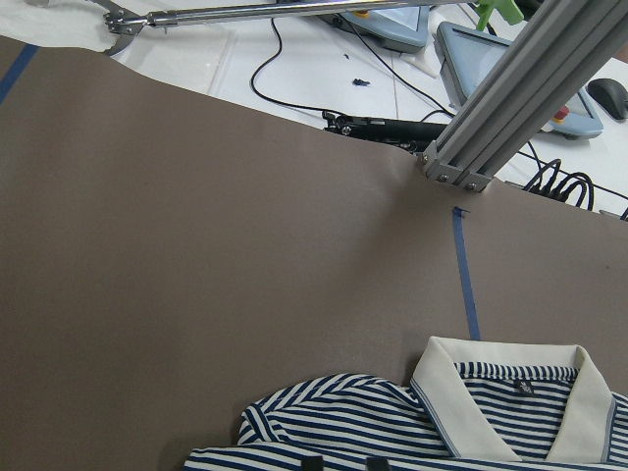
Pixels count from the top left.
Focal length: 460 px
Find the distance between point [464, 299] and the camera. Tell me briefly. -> The depth of point [464, 299] is 392 mm.
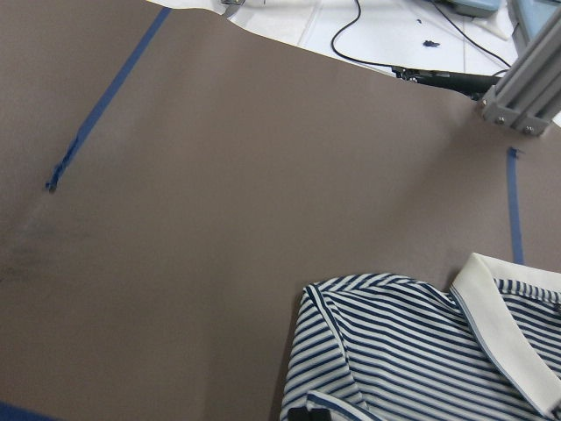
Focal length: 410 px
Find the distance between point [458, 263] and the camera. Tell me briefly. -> The depth of point [458, 263] is 353 mm.
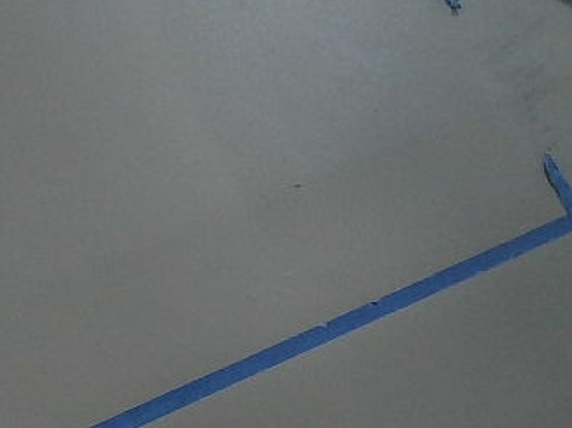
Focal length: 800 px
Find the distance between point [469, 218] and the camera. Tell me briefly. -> The depth of point [469, 218] is 469 mm.
